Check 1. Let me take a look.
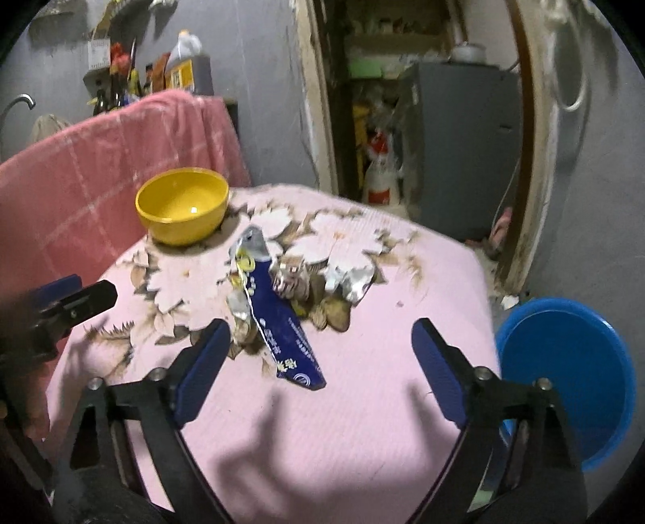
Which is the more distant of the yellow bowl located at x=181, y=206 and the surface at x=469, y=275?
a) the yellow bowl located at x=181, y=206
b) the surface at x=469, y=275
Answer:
a)
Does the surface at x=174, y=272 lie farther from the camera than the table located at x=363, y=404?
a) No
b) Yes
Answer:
b)
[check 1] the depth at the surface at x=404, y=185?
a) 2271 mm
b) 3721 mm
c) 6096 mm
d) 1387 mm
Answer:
d)
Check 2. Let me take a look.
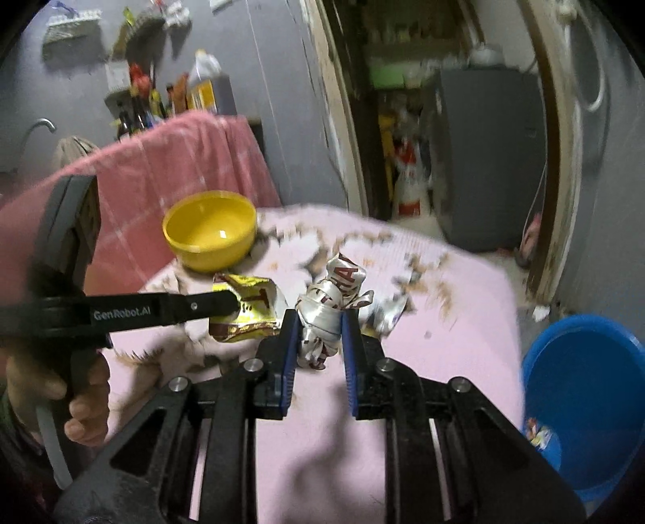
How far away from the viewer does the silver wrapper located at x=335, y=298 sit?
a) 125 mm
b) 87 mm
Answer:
a)
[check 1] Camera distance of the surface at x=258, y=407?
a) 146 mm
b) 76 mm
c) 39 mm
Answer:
a)
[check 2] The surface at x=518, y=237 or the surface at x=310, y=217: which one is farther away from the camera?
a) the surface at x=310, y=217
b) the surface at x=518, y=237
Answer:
b)
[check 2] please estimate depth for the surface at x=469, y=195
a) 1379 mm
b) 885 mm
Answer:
b)
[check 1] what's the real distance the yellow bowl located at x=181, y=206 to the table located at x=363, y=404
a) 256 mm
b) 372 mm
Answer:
b)
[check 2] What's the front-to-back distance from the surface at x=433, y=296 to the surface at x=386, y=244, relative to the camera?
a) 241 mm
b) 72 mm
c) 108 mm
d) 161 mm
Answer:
b)
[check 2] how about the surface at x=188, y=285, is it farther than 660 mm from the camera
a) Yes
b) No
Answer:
b)
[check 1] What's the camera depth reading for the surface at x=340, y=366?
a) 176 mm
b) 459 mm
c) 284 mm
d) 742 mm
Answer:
a)
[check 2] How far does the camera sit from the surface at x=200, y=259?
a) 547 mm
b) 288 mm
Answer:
b)
